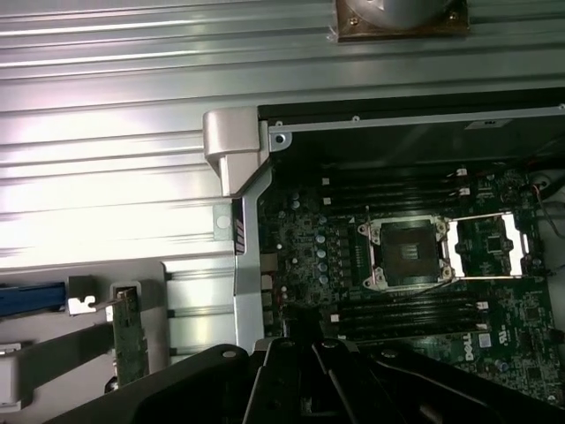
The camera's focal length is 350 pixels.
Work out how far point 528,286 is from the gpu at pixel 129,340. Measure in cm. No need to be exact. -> around 40 centimeters
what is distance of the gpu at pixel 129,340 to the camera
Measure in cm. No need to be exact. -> around 31 centimeters
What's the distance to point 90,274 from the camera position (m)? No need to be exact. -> around 0.37 meters
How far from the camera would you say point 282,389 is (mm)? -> around 82 millimeters
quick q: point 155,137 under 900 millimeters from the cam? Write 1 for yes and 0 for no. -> 1
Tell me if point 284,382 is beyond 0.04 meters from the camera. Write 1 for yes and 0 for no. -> 1
